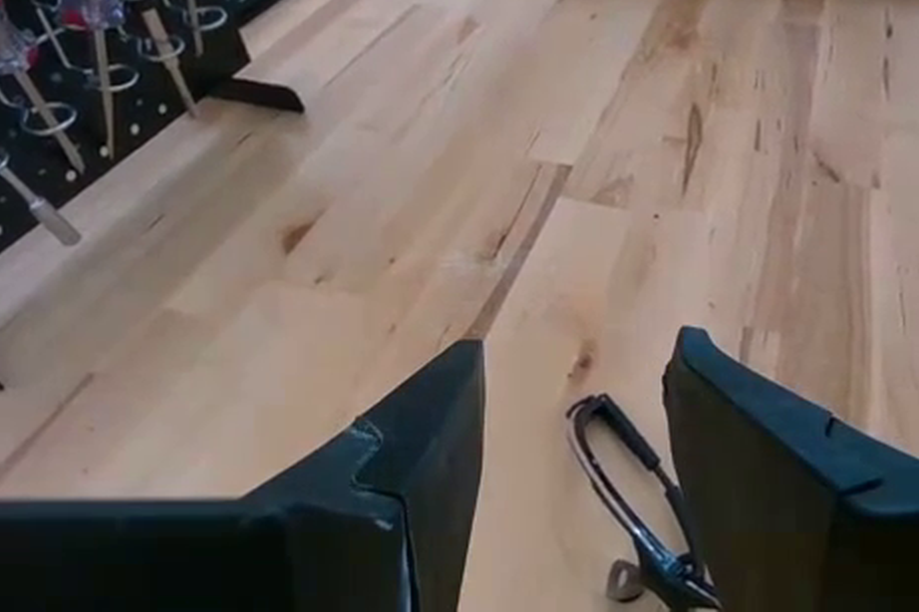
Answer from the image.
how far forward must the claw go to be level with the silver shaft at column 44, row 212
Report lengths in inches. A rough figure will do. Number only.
10
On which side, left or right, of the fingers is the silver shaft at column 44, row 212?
left
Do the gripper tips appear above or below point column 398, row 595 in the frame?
above
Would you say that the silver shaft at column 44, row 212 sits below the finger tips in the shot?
no
